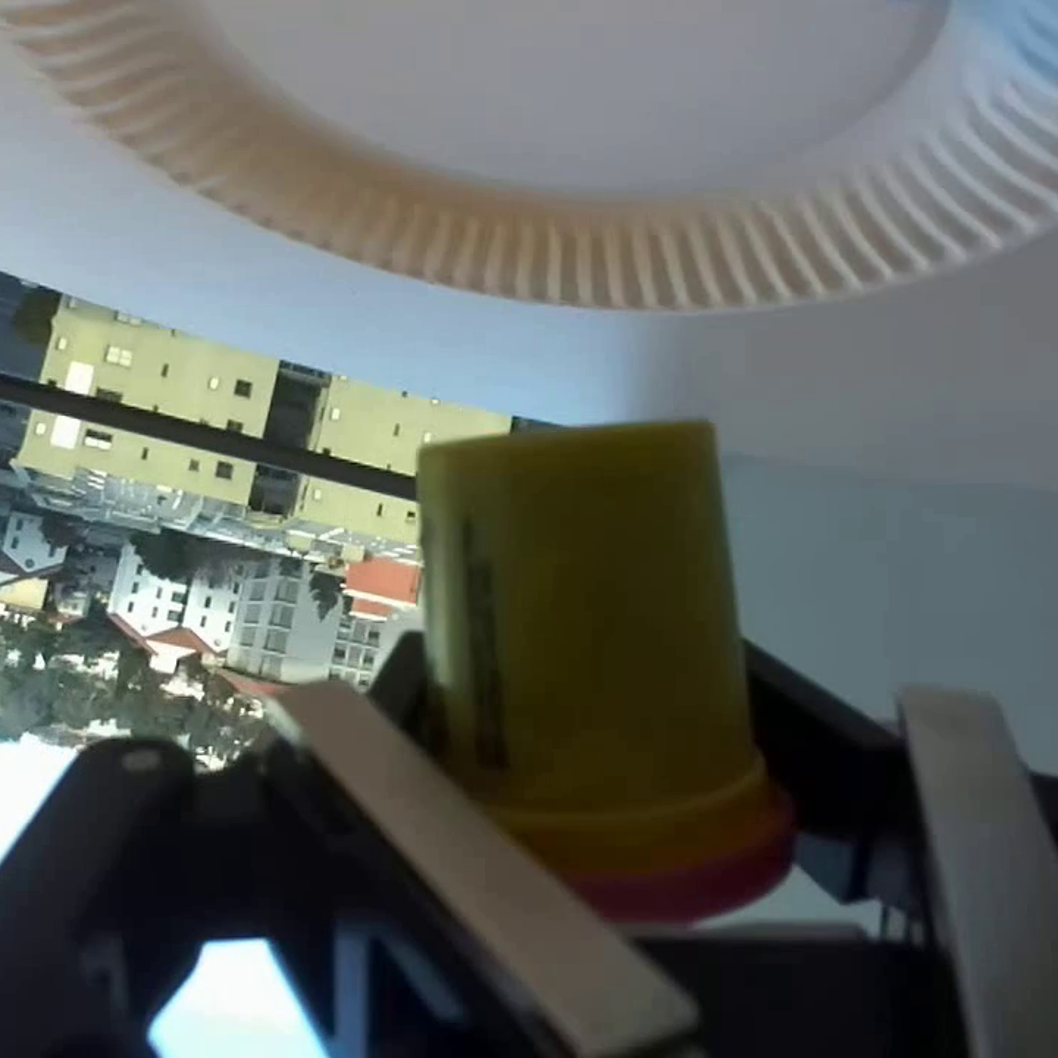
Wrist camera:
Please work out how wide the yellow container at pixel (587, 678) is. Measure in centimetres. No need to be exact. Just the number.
4
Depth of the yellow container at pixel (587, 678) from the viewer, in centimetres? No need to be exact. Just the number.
12
